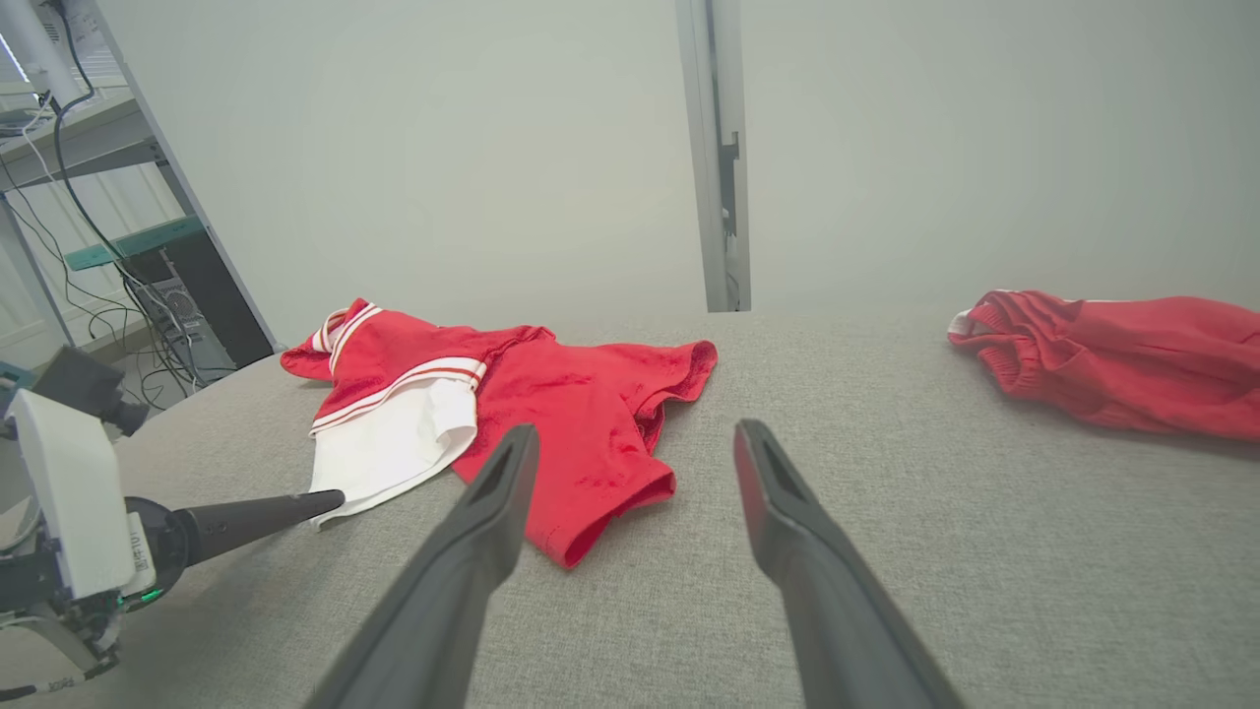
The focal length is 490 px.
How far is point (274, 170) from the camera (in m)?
0.83
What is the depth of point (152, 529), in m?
0.20
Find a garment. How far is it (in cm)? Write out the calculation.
Position in the image: (1144, 365)
Opposite edges: (1100, 424), (1111, 302)
Size in the image = sqrt((1111 - 1100)^2 + (424 - 302)^2) = 122 px
Actual size ≈ 6.1 cm
Depth = focal length * actual size / size in the image = 490 * 6.1 / 122 = 24.5 cm
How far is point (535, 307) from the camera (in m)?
0.85
